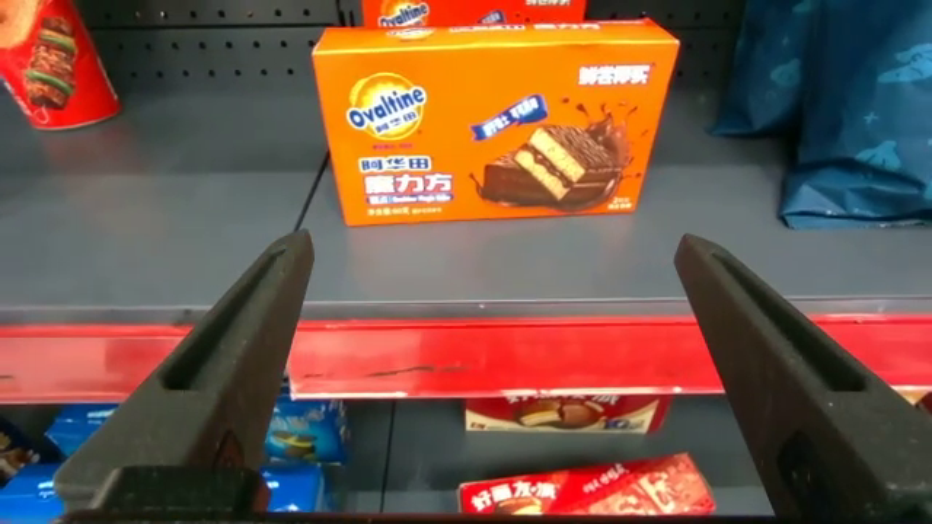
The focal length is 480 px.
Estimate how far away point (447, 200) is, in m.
0.28
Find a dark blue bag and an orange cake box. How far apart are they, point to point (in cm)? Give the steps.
Dark blue bag: pixel (859, 182), depth ≈ 27.1 cm
Orange cake box: pixel (490, 118), depth ≈ 24.8 cm
Offset in the image plane ≈ 21.4 cm
Depth offset = 27.1 − 24.8 = 2.3 cm
Straight-line distance = √(offset in the image plane² + depth offset²) = √(21.4² + 2.3²) = 21.5 cm
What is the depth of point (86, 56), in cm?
37.9
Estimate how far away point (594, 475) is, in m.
0.48
